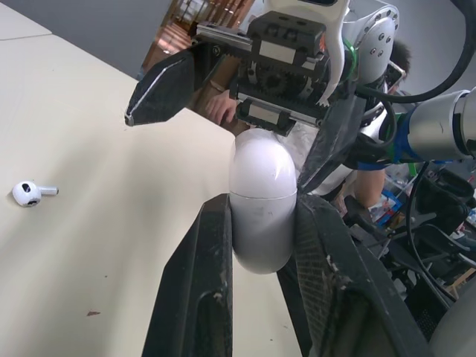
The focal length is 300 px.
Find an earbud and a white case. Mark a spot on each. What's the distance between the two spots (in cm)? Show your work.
Earbud: at (27, 193), depth ≈ 20.9 cm
White case: at (260, 201), depth ≈ 8.3 cm
Gap in the image plane ≈ 15.7 cm
Depth gap = 20.9 − 8.3 = 12.6 cm
Total distance = √(gap in the image plane² + depth gap²) = √(15.7² + 12.6²) = 20.1 cm
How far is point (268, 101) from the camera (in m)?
0.159
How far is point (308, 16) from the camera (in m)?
0.136
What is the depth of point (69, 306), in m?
0.174
